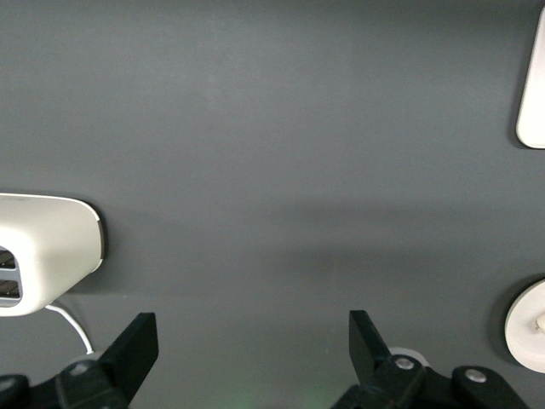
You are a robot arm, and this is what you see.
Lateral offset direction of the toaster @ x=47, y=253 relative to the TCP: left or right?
Left.

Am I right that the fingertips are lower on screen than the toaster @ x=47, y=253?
Yes.

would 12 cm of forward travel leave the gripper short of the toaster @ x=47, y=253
Yes.

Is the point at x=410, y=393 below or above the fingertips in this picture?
Below.

